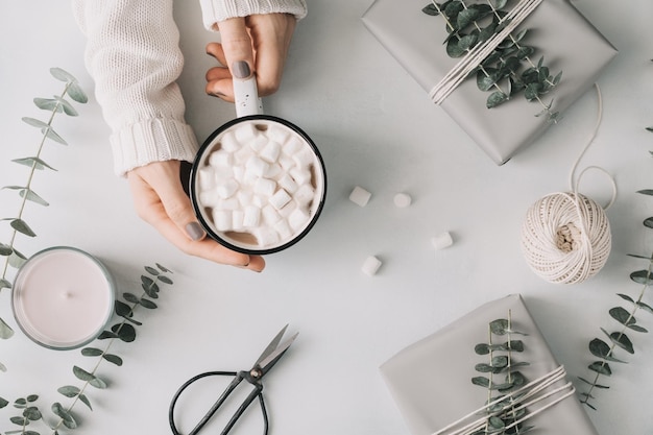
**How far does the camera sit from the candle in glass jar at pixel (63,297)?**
64.5 cm

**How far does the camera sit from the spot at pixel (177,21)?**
66.5 cm

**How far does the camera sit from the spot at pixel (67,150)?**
66.9 cm

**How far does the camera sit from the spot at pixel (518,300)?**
64.4 cm

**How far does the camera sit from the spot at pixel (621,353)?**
66.6 cm

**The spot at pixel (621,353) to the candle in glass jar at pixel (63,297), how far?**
38.4 cm

